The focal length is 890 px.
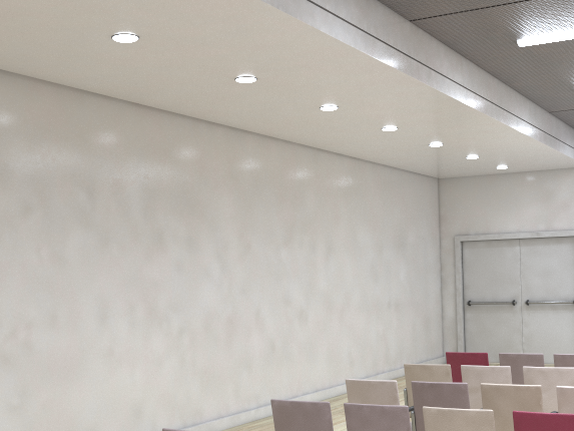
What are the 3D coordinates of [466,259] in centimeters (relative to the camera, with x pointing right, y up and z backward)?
(338, -83, -1675)

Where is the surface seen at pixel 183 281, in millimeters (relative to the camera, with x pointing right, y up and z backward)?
(-1117, -711, -9581)

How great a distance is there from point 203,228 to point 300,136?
2139 mm

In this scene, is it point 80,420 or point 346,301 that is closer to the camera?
point 80,420

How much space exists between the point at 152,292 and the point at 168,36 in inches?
130

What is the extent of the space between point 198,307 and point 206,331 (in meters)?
0.31

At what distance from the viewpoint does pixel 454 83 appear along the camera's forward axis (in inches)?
364

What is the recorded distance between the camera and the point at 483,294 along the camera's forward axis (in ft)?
54.3

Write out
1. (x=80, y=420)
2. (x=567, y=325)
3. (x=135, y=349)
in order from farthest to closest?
(x=567, y=325)
(x=135, y=349)
(x=80, y=420)

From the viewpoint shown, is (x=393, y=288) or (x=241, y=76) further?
(x=393, y=288)

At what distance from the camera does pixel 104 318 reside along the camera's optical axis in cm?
841

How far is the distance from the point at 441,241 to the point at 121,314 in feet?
31.1

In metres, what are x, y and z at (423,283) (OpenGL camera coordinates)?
(2.46, -1.22, -16.03)

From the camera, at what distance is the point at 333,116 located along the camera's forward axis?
33.0 ft

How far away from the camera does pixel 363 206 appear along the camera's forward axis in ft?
45.5

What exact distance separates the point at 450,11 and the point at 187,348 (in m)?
4.39

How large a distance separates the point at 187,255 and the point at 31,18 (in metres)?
4.07

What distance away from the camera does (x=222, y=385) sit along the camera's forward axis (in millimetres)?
10115

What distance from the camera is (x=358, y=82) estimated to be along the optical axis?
834 centimetres

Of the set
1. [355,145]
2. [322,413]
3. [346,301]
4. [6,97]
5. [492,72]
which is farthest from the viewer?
[346,301]

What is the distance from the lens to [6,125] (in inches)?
296

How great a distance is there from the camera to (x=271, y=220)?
37.2ft

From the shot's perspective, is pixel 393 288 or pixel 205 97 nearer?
pixel 205 97
